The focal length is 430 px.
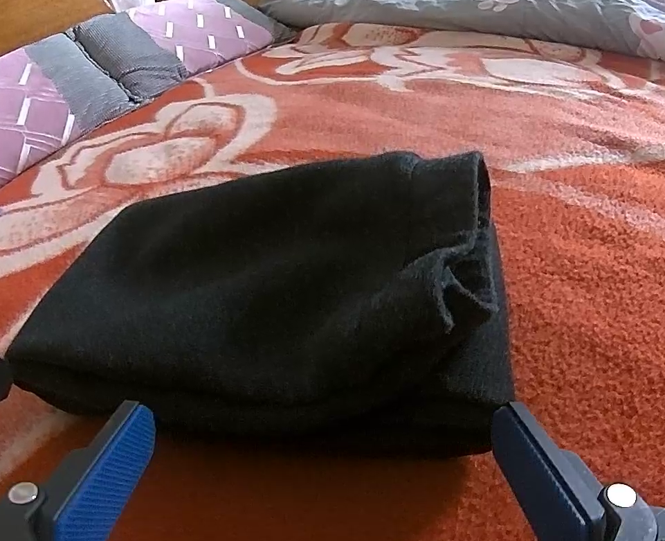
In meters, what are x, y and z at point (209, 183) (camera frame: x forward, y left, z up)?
(0.424, 0.127, 0.091)

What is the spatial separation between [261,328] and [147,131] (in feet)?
2.009

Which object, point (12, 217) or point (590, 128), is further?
point (12, 217)

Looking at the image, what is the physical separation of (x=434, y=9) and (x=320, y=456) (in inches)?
39.27

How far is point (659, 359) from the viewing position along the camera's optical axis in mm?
173

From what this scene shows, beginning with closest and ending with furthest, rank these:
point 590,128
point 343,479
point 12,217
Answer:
point 343,479 → point 590,128 → point 12,217

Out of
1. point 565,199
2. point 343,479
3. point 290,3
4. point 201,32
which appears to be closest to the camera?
point 343,479

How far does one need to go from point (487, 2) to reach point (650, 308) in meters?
0.872

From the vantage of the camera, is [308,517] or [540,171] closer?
[308,517]

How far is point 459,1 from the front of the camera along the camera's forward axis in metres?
0.813

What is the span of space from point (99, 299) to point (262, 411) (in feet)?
0.361

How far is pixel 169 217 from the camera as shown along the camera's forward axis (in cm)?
22.3

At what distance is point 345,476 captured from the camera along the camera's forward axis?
16.1cm

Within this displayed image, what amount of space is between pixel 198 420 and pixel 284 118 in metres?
0.463

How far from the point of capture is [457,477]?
15.3 cm

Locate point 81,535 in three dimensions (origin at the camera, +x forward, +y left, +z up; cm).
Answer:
(6.2, 5.0, -5.2)

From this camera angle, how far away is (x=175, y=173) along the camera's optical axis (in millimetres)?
461

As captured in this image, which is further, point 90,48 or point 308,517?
point 90,48

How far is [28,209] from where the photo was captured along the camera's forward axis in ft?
1.606

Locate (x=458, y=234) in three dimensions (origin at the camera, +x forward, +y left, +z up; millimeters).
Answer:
(153, -47, 14)

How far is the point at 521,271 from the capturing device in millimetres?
247

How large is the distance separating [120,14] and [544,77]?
1005mm

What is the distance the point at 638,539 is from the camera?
5.0cm
